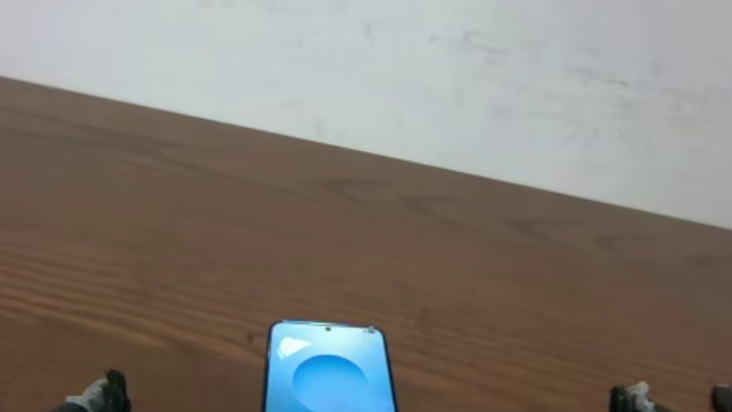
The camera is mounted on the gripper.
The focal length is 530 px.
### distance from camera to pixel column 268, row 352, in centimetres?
31.6 cm.

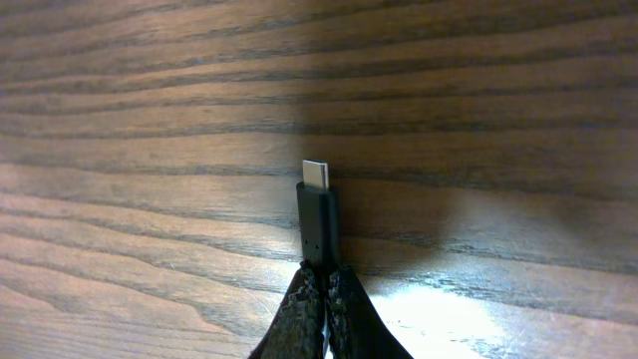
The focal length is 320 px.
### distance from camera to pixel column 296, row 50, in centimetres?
7.8 cm.

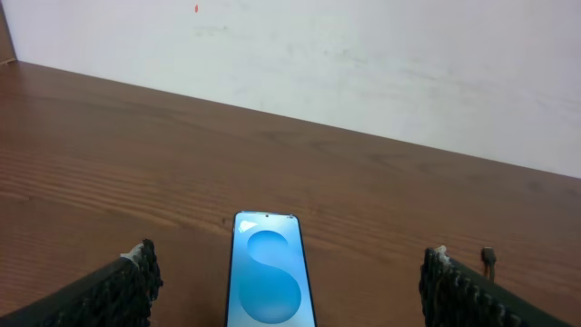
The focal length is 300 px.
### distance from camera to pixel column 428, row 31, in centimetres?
51.5 cm.

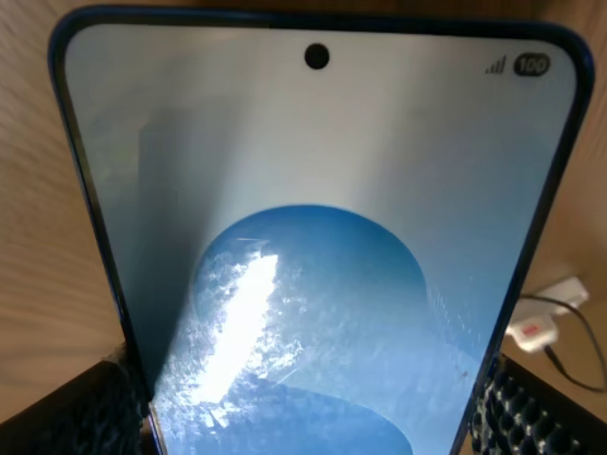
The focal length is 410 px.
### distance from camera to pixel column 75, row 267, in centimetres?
15.5 cm.

